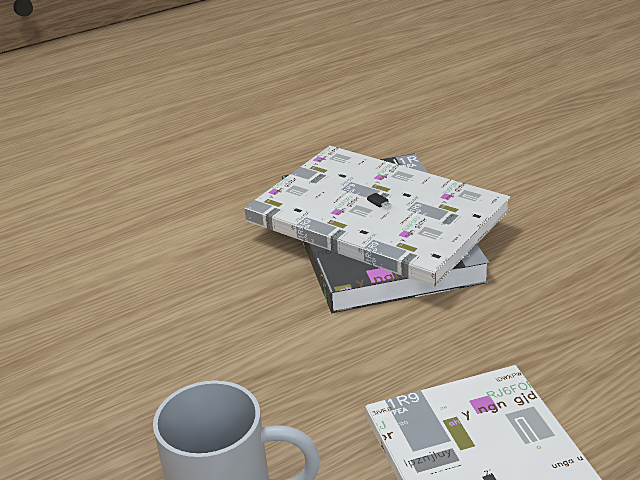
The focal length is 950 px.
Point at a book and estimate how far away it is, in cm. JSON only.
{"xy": [370, 232], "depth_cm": 87.8}
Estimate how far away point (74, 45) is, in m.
1.42
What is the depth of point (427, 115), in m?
1.16
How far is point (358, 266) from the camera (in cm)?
86.1
